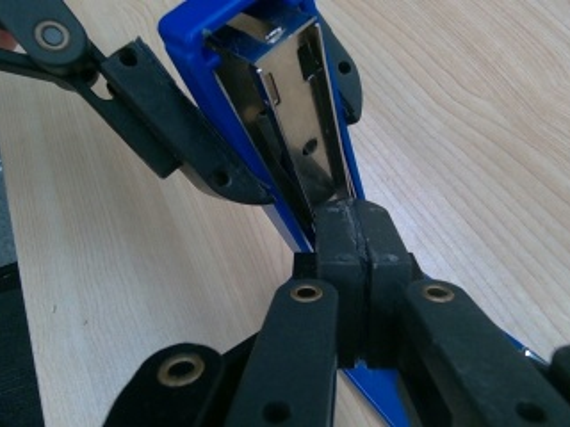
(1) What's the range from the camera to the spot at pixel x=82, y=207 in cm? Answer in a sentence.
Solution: I'd say 21.9 centimetres.
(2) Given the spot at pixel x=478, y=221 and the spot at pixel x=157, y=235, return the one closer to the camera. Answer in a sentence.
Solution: The spot at pixel x=478, y=221 is closer to the camera.
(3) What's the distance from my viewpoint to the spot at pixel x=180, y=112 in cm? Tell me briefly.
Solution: Maybe 7.4 centimetres.
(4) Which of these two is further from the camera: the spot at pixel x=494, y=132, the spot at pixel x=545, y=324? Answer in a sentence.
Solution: The spot at pixel x=494, y=132 is further.
